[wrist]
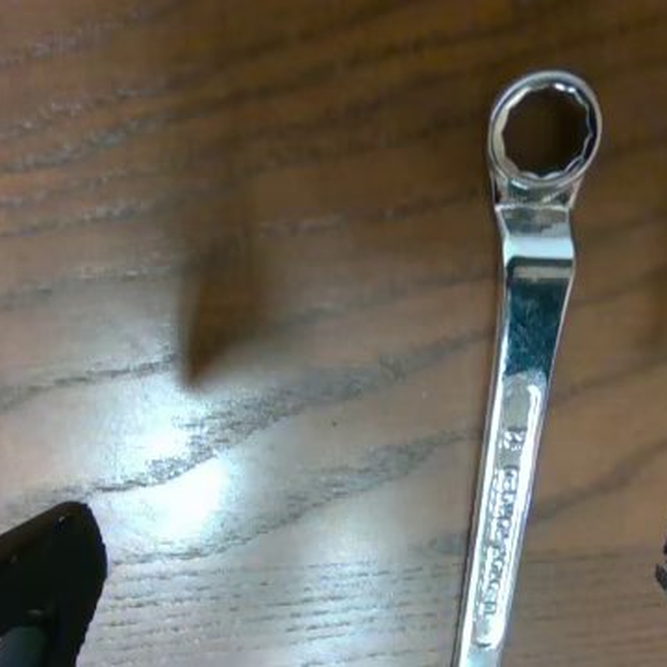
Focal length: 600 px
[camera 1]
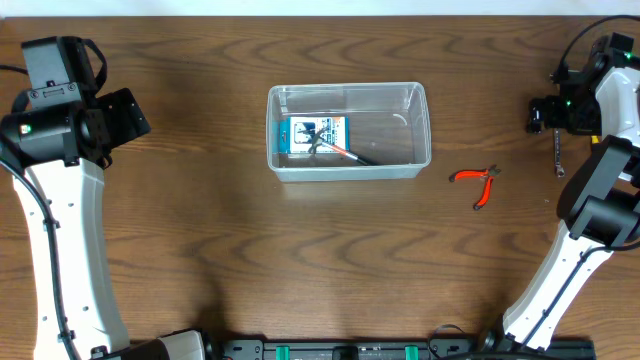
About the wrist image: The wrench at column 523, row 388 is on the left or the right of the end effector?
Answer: Right.
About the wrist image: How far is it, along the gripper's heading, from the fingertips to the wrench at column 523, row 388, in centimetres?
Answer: Approx. 1.9 cm.
